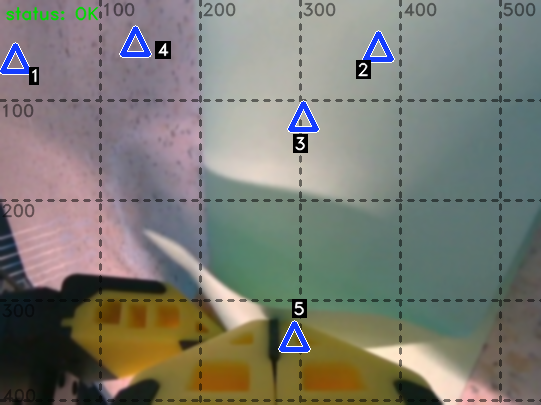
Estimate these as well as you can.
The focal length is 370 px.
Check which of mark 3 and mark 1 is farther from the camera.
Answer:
Mark 1
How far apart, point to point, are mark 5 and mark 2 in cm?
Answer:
~6.4 cm
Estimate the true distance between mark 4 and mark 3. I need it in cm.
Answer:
~8.9 cm
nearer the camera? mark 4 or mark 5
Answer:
Mark 5
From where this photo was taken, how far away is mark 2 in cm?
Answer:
~7.6 cm
